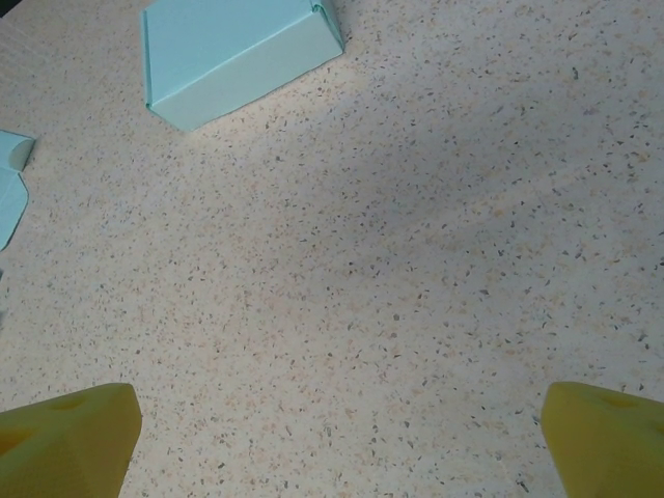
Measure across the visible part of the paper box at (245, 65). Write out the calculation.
Physical size ≈ 14.1 cm
Edges: (143, 65), (320, 65)
Size in the image = 320 - 143 = 177 px
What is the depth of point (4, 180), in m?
0.443
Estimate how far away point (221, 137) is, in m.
0.324
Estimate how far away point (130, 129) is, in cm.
37.5
